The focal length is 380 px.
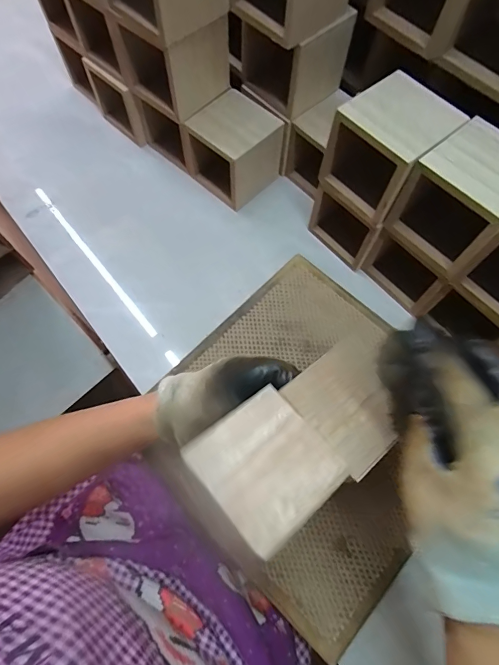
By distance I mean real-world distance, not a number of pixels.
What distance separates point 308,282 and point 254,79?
0.270 meters

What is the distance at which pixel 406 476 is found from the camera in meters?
0.219

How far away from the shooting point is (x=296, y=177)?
0.546m

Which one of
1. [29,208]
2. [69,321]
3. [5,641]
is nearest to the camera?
[5,641]

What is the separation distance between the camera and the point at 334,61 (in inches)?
17.33

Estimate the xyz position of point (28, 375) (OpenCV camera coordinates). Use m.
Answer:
(-0.392, 0.076, 0.679)

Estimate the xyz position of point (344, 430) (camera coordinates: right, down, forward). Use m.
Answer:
(0.074, 0.076, 0.298)

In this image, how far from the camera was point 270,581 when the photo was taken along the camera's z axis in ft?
1.165

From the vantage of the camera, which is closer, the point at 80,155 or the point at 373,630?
the point at 373,630

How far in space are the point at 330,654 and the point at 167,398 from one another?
265 mm

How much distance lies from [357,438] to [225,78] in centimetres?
45.1

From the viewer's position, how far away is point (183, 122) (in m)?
0.464

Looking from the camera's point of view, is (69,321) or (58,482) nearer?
(58,482)

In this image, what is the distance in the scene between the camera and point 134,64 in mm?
451

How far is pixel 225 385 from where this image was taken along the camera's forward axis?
31.8 centimetres

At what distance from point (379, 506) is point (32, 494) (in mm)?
317

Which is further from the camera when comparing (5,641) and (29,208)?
(29,208)

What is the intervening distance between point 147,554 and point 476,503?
358mm

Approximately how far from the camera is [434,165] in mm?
336

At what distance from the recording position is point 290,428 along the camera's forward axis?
0.939 feet

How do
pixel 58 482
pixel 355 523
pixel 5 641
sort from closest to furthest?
pixel 5 641
pixel 58 482
pixel 355 523

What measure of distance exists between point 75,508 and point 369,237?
46.7 centimetres

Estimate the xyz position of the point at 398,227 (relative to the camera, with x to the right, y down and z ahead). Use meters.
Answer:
(0.155, -0.110, 0.398)
